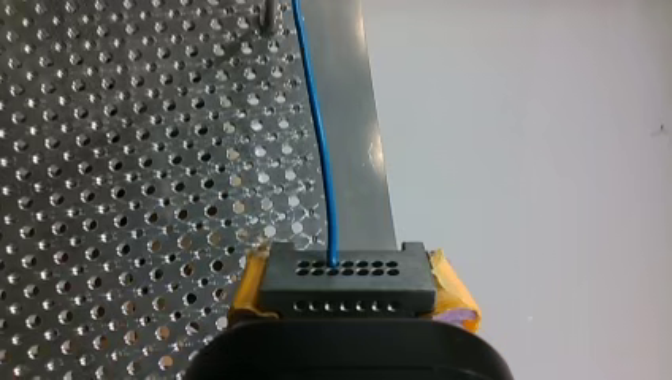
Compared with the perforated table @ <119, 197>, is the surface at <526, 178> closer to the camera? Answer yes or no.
No.

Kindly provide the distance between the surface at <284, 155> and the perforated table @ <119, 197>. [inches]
4.6 in.

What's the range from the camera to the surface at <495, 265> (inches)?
15.2 in.

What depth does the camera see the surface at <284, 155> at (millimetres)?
352 mm.

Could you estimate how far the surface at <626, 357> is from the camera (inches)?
15.7 in.

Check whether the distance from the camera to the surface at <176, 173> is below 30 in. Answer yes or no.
Yes.

